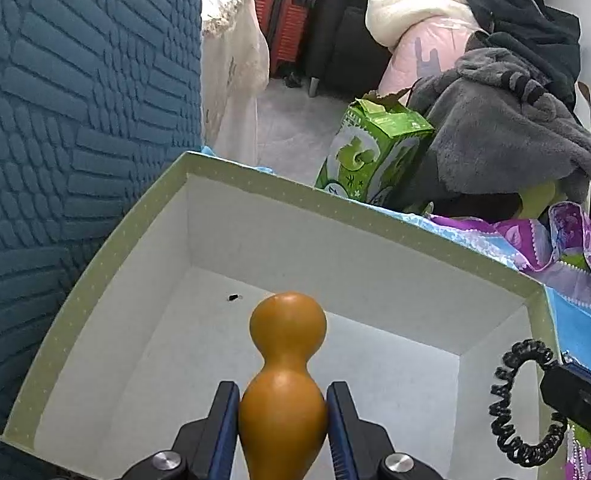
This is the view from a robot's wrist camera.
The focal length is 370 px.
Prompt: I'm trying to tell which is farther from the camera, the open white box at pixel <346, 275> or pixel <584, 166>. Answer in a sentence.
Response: Of the two, the open white box at pixel <346, 275> and pixel <584, 166>, the farther is pixel <584, 166>.

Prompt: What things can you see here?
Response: gourd-shaped object, black gripper, white box, green carton, grey fabric, black coiled cord, blue textured surface

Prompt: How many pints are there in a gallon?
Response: There are eight pints in a gallon.

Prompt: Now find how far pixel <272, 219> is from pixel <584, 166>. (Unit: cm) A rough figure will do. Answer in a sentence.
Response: The distance separating pixel <584, 166> and pixel <272, 219> is roughly 60 cm.

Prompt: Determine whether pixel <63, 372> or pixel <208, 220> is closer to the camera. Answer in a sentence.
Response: Measured from the camera, the closer of pixel <63, 372> and pixel <208, 220> is pixel <63, 372>.

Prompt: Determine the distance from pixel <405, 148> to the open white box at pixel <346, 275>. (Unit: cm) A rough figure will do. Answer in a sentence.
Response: The Euclidean distance from pixel <405, 148> to the open white box at pixel <346, 275> measures 55 cm.

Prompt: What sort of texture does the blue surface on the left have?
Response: raised, quilted-looking brick-like pattern

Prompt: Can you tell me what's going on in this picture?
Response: A black gripper holds a shiny orange-brown, gourd-shaped object over an open white box, with a green carton and piled fabrics behind it.

